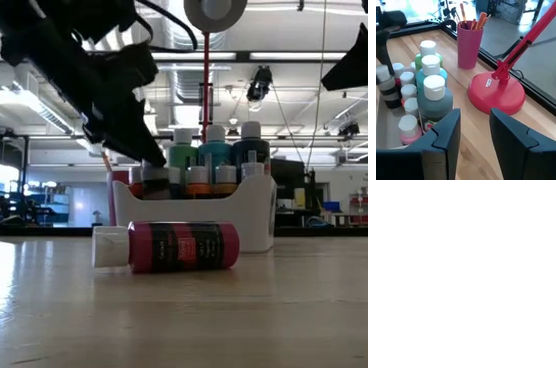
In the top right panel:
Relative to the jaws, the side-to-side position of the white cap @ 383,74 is 153 millimeters to the left.
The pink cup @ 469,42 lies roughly 376 millimeters from the fingertips.
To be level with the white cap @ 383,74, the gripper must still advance 183 millimeters.
